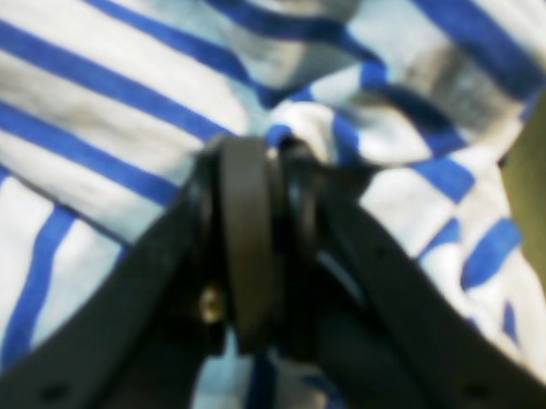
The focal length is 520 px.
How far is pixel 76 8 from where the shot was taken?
121 millimetres

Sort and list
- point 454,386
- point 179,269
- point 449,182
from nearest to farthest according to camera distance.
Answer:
point 454,386
point 179,269
point 449,182

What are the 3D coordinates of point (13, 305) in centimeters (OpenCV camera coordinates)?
(-6.2, 2.4, 12.3)

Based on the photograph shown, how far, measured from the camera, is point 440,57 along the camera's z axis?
10.3 centimetres

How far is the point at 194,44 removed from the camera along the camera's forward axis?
12.1 centimetres

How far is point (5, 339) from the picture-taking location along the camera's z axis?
0.122m

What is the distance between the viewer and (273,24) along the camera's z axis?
113 mm

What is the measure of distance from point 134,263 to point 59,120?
6.0 centimetres

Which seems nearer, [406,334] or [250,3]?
[406,334]

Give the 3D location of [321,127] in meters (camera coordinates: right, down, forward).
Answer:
(0.010, -0.016, 0.111)

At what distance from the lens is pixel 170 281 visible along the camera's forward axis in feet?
0.254

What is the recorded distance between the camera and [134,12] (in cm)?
12.1

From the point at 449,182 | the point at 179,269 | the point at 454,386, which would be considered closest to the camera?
the point at 454,386

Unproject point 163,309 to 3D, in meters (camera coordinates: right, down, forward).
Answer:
(-0.016, 0.015, 0.075)

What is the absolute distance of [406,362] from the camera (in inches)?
2.52

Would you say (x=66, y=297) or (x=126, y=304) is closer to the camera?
(x=126, y=304)

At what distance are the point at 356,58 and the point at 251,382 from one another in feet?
0.238

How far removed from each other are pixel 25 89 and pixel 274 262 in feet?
0.252

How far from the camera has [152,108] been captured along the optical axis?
0.117 m

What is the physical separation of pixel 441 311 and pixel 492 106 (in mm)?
55

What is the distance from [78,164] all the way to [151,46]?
32 millimetres

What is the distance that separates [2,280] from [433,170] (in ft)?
0.339
